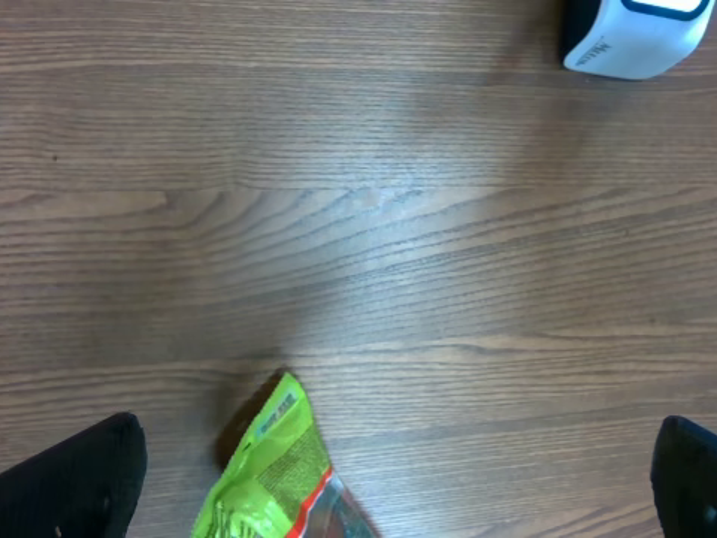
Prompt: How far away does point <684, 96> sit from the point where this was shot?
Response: 0.407 m

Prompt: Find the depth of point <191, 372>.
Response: 0.359 m

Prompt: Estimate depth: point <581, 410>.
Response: 0.408 m

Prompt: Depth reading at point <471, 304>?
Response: 0.388 m

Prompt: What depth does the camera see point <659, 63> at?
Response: 0.361 m

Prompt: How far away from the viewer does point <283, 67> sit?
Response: 0.357 m

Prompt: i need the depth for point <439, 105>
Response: 0.375 m

